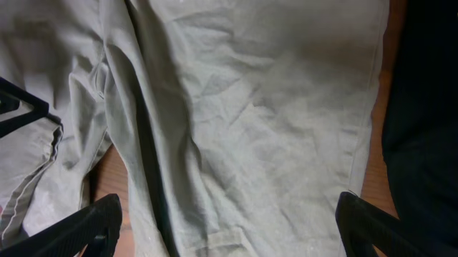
Operator: Left of the end effector or right of it, where's the black garment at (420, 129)?
Robot: right
